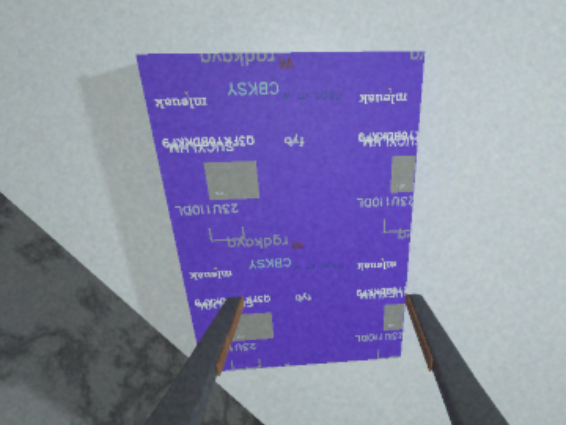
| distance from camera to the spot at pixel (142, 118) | 25 centimeters. |
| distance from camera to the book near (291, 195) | 24 centimeters. |
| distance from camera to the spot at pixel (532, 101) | 22 centimeters. |
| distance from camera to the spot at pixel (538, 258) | 27 centimeters. |
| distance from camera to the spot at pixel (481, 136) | 23 centimeters. |
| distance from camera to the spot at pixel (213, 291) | 27 centimeters. |
